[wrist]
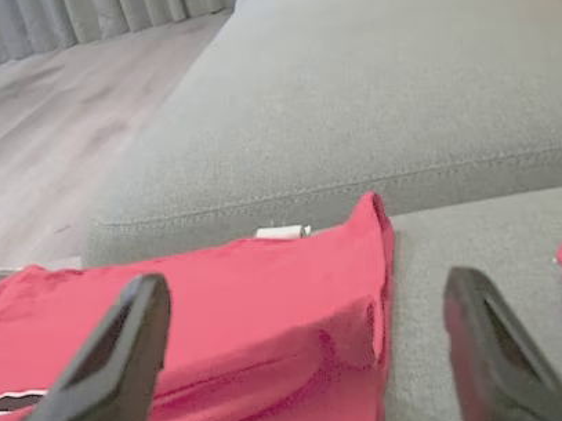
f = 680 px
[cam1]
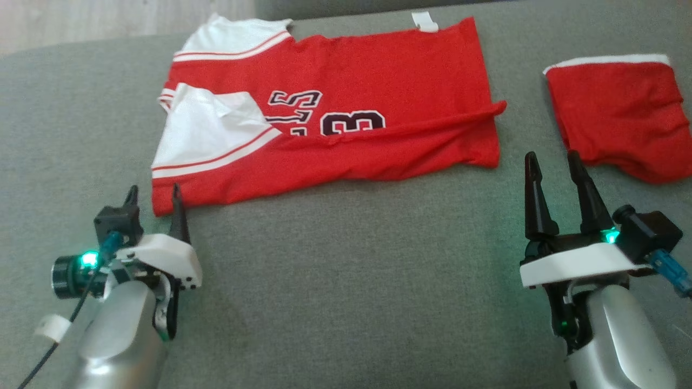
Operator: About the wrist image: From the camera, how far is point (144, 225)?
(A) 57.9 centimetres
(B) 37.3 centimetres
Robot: A
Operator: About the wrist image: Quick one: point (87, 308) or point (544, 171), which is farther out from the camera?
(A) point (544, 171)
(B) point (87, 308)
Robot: A
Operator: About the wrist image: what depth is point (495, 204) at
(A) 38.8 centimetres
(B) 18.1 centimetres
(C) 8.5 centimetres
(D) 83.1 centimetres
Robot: A
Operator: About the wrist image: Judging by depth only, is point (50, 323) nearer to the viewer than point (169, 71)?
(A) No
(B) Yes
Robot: B
